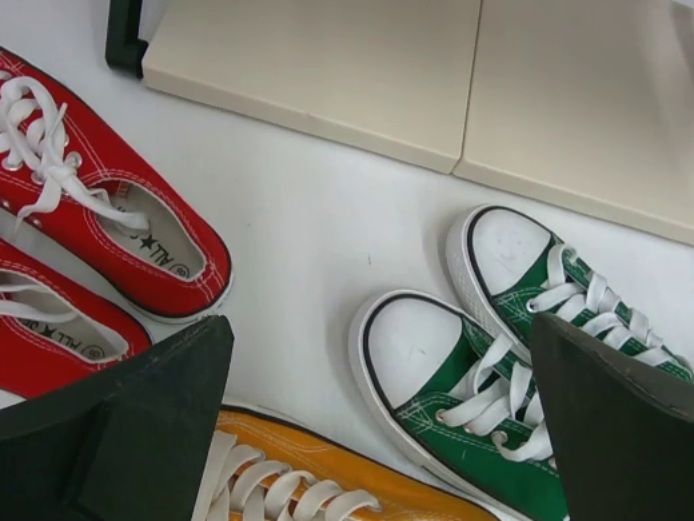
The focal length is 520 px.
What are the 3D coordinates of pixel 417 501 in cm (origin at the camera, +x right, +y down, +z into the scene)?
(3.7, 12.8, 27.4)

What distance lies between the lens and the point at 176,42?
364 mm

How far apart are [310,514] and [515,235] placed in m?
0.215

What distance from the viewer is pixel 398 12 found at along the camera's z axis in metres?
0.409

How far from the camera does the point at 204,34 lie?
0.370 m

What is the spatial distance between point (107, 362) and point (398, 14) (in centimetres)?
32.7

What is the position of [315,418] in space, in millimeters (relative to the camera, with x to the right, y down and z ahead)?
(-19, 98, 325)

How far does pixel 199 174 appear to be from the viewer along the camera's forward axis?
0.363 meters

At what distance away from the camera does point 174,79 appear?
1.182 ft

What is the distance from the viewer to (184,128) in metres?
0.371

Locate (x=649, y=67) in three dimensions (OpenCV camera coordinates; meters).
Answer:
(0.268, -0.171, 0.445)

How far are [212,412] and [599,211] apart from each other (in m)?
0.362

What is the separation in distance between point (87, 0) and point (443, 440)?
394mm

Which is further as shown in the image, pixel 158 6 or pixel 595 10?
pixel 595 10

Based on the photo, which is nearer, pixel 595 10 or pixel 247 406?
pixel 247 406

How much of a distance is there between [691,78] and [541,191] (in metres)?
0.207

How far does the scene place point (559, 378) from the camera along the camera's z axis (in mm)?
122

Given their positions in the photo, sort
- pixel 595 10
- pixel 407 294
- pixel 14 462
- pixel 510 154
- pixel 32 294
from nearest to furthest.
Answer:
pixel 14 462 < pixel 32 294 < pixel 407 294 < pixel 510 154 < pixel 595 10

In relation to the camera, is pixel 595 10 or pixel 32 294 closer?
pixel 32 294

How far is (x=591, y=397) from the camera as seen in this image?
0.338 feet

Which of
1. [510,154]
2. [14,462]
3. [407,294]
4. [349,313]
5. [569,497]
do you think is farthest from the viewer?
[510,154]

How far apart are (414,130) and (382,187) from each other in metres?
0.047

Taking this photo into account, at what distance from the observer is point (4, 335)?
0.269 metres
